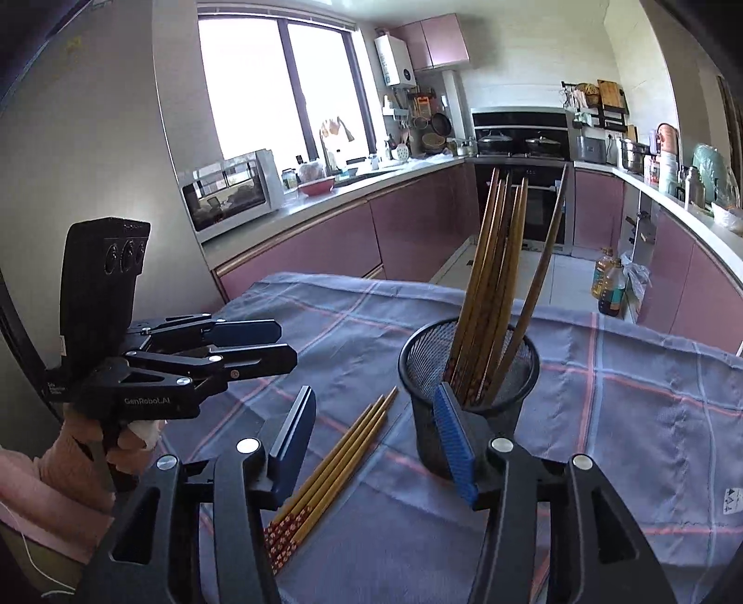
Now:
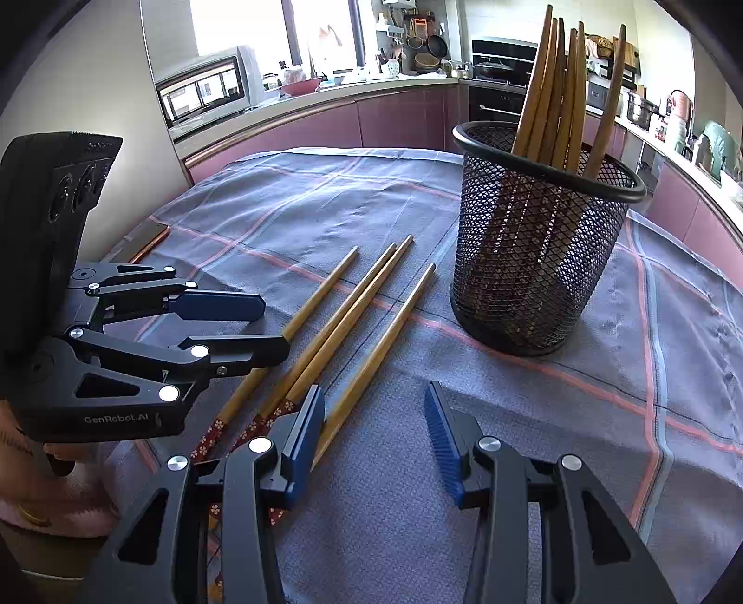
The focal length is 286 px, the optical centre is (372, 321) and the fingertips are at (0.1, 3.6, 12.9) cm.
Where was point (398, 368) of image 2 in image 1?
[374, 488]
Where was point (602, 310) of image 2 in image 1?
[538, 437]
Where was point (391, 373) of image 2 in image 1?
[369, 490]
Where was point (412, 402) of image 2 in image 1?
[381, 508]
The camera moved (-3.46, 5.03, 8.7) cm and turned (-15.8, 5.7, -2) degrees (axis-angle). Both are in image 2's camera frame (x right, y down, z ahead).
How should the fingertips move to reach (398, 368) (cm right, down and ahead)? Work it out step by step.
Match in image 1: (374, 488)
Lens distortion: large, but it has little effect on this depth
With the camera's turn undone = (374, 488) rotated by (15.8, -5.7, 2) degrees = (343, 395)
Parallax in x = 343 − 398 = -55 px
Pixels from centre = 343 − 372 = -29 px
Depth = (focal length × move right − pixels from centre × move ahead) / parallax = (286 × (-3.46) − (-29) × 8.7) / (-55) = (-989.56 − (-252.3)) / (-55) = -737.26 / (-55) = 13.4 cm
Right of the camera = (x − centre x) × depth / focal length = (398 − 372) × 13.4 / 286 = 1.2 cm
Down from the camera = (y − centre y) × depth / focal length = (368 − 321) × 13.4 / 286 = 2.2 cm
From the fingertips = (right, down, depth) − fingertips = (1.2, 2.2, 13.4) − (0.1, 3.6, 12.9) = (1.1, -1.4, 0.5) cm
Between the fingers? maybe
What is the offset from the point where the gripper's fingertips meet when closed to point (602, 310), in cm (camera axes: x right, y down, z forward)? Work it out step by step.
Match in image 1: (538, 437)
Lens distortion: too large to triangulate
Estimated depth ≈ 14.4 cm
Right of the camera ≈ 15.2 cm
Down from the camera ≈ -0.7 cm
From the fingertips = (right, down, depth) − fingertips = (15.2, -0.7, 14.4) − (0.1, 3.6, 12.9) = (15.1, -4.3, 1.5) cm
Between the fingers? no
